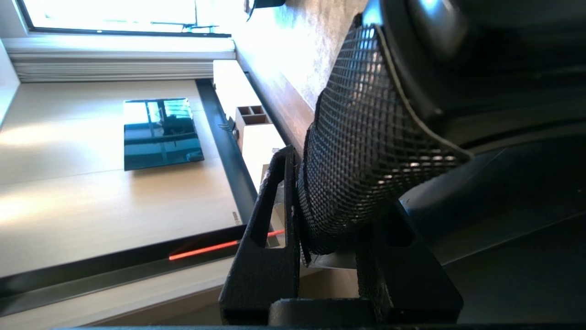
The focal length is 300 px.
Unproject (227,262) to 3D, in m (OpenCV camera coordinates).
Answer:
(-0.521, 0.742, 2.338)

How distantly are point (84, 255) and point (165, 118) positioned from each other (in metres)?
1.770

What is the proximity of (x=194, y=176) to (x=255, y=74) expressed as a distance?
1.572m

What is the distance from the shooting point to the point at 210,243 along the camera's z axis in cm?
253.0

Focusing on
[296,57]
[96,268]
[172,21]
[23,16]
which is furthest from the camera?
[172,21]

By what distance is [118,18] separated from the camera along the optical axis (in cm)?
367.0

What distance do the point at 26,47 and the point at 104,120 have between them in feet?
3.864

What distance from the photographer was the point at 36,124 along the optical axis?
2.981 m

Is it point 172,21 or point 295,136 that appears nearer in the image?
point 295,136

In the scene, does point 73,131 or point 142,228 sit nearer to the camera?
point 142,228

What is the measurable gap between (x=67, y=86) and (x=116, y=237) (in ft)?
7.776

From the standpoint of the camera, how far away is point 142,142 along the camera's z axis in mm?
3060

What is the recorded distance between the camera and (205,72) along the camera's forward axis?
14.022 feet

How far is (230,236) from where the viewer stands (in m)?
2.583

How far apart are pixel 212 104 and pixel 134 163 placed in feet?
4.715

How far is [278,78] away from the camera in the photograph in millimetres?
3132

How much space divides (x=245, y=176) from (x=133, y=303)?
4.952ft

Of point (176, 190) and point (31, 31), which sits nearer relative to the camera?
point (176, 190)

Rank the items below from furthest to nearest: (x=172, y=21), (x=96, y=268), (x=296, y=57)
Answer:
(x=172, y=21), (x=296, y=57), (x=96, y=268)

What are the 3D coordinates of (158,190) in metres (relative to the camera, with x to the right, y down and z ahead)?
(-1.242, 0.204, 2.721)

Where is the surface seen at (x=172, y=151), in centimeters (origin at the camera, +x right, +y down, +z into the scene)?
(-125.5, -17.8, 307.4)

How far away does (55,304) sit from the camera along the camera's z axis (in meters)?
1.920

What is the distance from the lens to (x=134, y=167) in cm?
279.6
